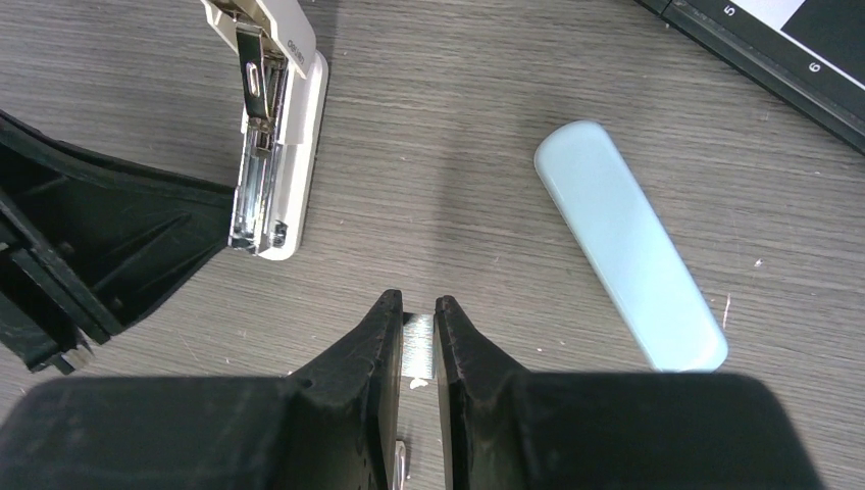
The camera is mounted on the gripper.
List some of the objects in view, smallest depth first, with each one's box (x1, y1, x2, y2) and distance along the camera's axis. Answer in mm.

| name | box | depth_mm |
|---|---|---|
| black laptop | [637, 0, 865, 154] | 151 |
| light blue case | [535, 121, 727, 372] | 159 |

